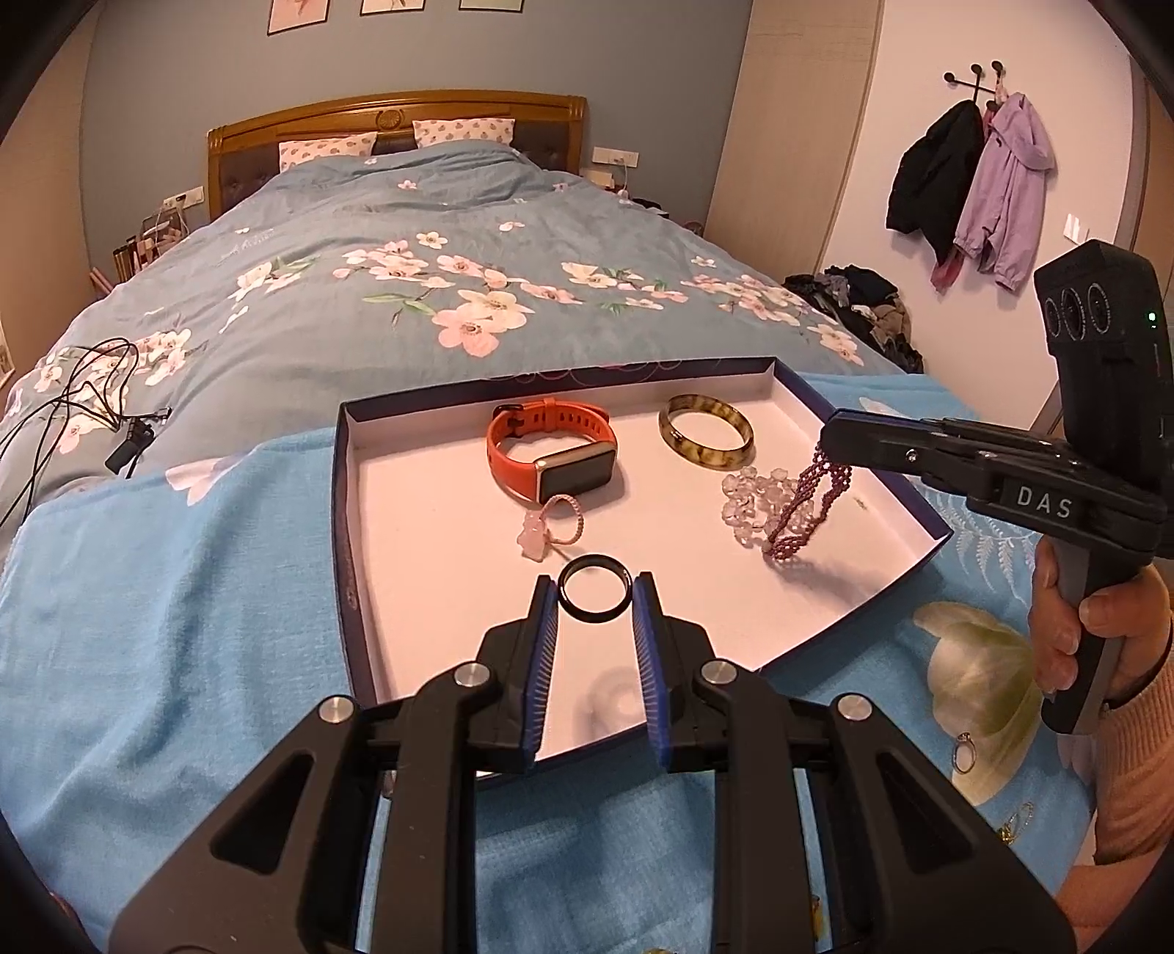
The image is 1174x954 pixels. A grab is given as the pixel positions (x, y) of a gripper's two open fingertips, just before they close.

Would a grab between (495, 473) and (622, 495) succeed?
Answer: No

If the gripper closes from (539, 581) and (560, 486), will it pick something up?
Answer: No

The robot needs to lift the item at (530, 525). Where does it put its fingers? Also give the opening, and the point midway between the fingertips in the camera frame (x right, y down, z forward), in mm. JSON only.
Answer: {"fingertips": [[494, 528], [597, 526]], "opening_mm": 46, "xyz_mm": [-20, 24, 199]}

